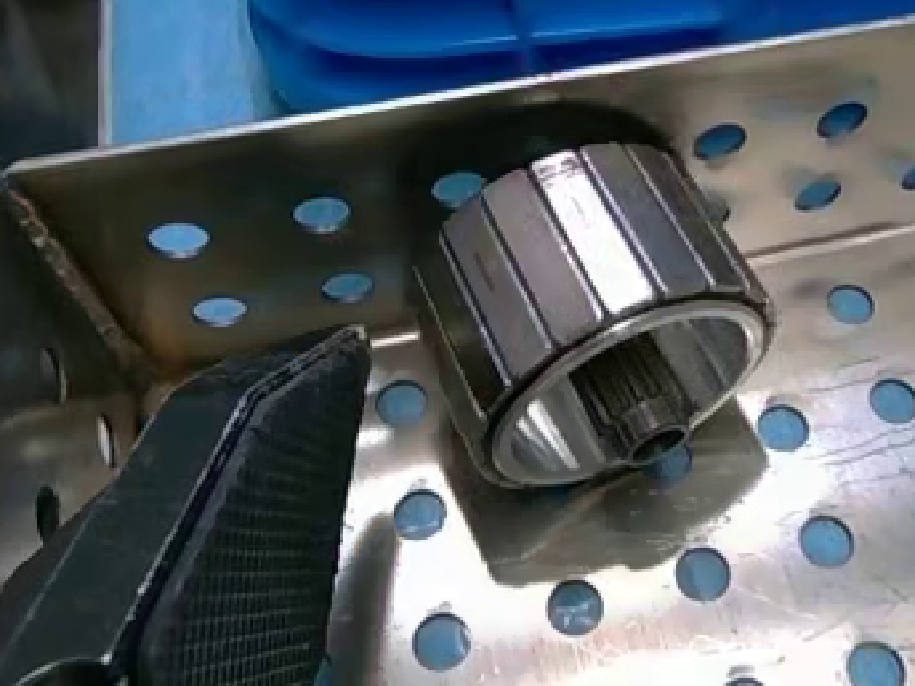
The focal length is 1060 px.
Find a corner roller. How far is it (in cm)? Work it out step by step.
Position in the image: (594, 309)
Opposite edges: (449, 392), (725, 227)
Apparent size = √((725 − 449)² + (392 − 227)²) = 322 px
True size ≈ 3.2 cm
Depth = focal length × true size ÷ apparent size = 1060 × 3.2 ÷ 322 = 10.5 cm
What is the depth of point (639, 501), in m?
0.121
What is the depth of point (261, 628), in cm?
7.5
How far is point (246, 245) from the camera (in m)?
0.111
